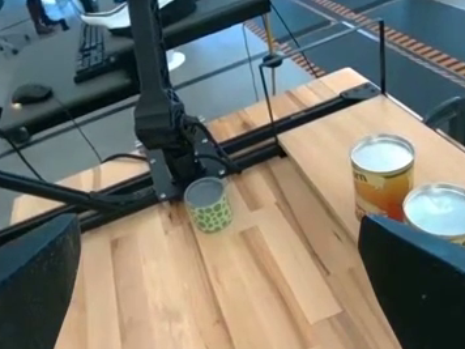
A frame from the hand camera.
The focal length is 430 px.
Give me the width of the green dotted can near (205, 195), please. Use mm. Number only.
60
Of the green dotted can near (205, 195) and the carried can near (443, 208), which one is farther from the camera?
green dotted can
